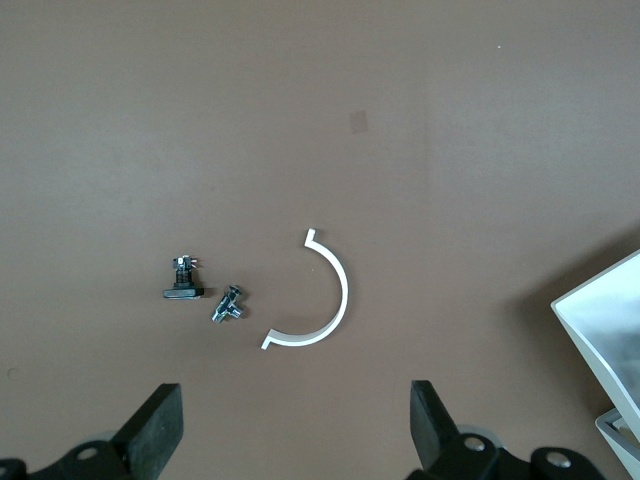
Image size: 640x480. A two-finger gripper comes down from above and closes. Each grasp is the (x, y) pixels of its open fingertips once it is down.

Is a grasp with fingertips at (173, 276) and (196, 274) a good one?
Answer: Yes

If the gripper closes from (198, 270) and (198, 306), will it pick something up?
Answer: Yes

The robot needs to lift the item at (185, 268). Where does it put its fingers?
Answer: [[173, 255], [200, 300]]

